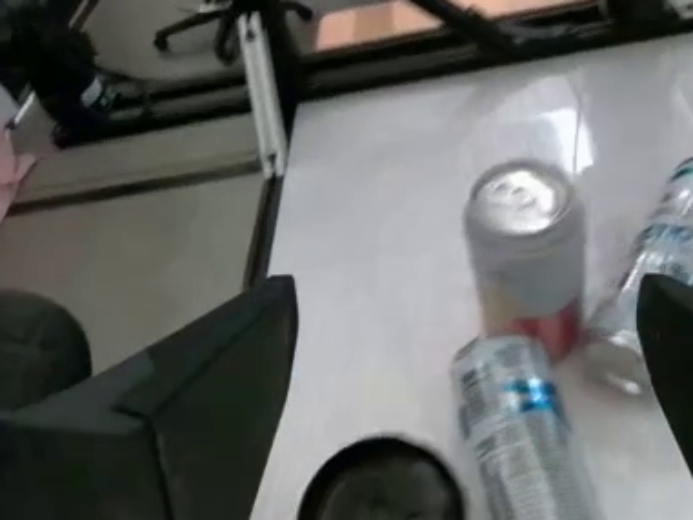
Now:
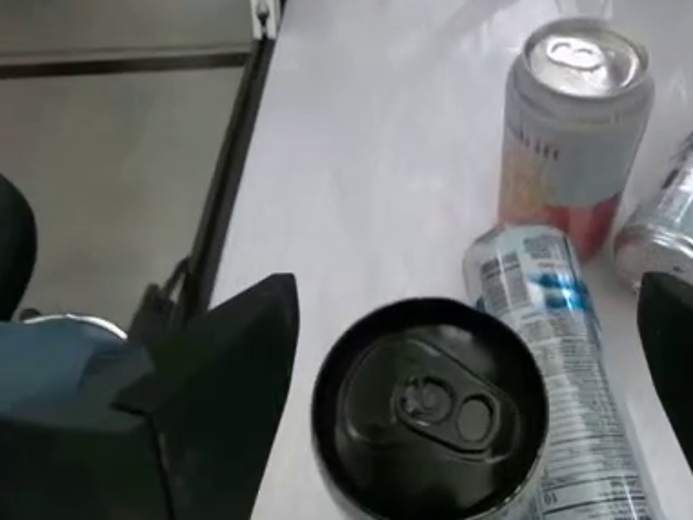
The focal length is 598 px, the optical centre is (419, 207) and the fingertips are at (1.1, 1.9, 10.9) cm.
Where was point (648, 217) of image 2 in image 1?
[603, 318]
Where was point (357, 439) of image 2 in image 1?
out of view
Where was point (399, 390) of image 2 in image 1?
[359, 515]
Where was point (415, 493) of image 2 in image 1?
out of view
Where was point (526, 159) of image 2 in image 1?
[486, 284]
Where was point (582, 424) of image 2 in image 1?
[553, 516]
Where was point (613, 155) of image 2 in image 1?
[562, 271]
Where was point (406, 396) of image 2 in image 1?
[366, 519]
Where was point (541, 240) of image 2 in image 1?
[510, 350]
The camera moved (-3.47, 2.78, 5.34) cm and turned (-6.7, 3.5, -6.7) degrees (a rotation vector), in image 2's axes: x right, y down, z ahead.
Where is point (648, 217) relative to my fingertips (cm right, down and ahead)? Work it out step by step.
Match in image 1: (603, 318)
Lens distortion: small
With the camera's turn undone = (603, 318) rotated by (6.7, -3.5, 6.7) degrees = (551, 264)
Shift in x = 551 − 648 = -97 px
Pixels from centre = 551 − 419 = 132 px
Depth = (focal length × move right − pixels from centre × move ahead) ÷ shift = (598 × (-3.47) − 132 × 5.34) ÷ (-97) = (-2075.06 − 704.88) ÷ (-97) = -2779.94 ÷ (-97) = 28.7 cm
Right of the camera = (x − centre x) × depth ÷ focal length = (648 − 419) × 28.7 ÷ 598 = 11.0 cm
Down from the camera = (y − centre y) × depth ÷ focal length = (217 − 207) × 28.7 ÷ 598 = 0.5 cm
Offset = (right, down, depth) − fingertips = (11.0, 0.5, 28.7) − (1.1, 1.9, 10.9) = (9.9, -1.4, 17.8) cm
Would closing now pinch that exact spot? no
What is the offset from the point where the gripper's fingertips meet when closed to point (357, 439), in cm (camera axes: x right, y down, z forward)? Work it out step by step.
Match in image 1: out of view, so can't triangulate
Estimated depth ≈ 13.4 cm
Right of the camera = (x − centre x) × depth ÷ focal length = (357 − 419) × 13.4 ÷ 598 = -1.4 cm
Down from the camera = (y − centre y) × depth ÷ focal length = (439 − 207) × 13.4 ÷ 598 = 5.2 cm
Offset = (right, down, depth) − fingertips = (-1.4, 5.2, 13.4) − (1.1, 1.9, 10.9) = (-2.5, 3.3, 2.5) cm
Would closing now pinch that exact spot? no
